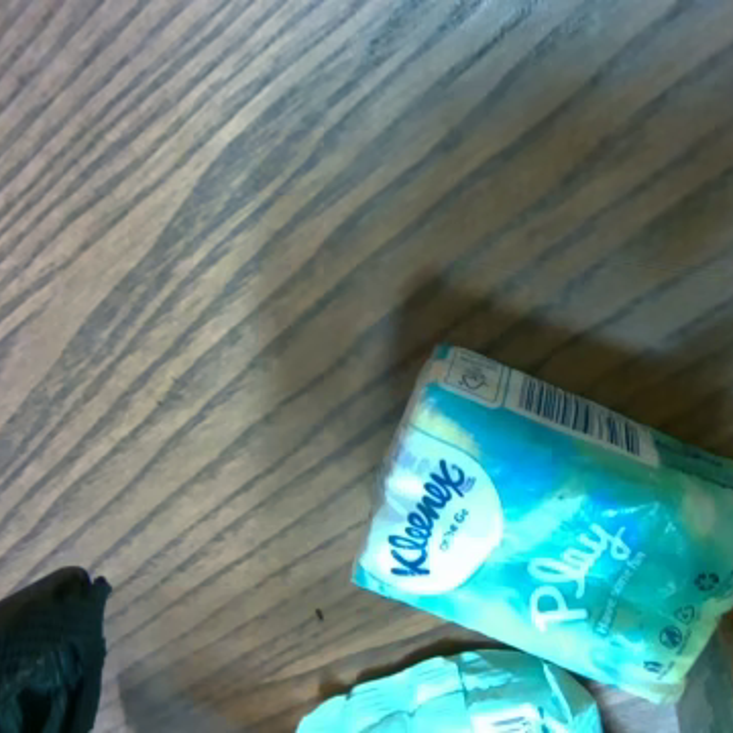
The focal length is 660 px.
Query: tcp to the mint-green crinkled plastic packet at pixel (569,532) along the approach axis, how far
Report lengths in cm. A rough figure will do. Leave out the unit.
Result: 3
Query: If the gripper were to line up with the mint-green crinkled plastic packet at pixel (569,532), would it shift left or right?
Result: right
